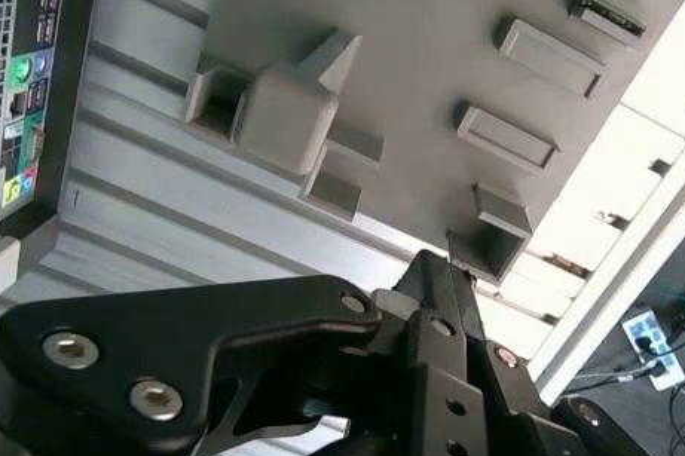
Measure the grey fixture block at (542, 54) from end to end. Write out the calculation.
Real size ≈ 5.5 cm
Opposite edges: (505, 34), (596, 83)
Apparent size = √((596 - 505)² + (83 - 34)²) = 103 px
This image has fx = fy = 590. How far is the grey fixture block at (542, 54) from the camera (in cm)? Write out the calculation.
Depth = focal length × real size / apparent size = 590 × 5.5 / 103 = 31.5 cm
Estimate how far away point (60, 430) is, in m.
0.069
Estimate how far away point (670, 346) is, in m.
1.356
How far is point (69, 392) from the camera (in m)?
0.068
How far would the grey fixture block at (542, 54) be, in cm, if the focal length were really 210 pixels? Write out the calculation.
Depth = focal length × real size / apparent size = 210 × 5.5 / 103 = 11.2 cm
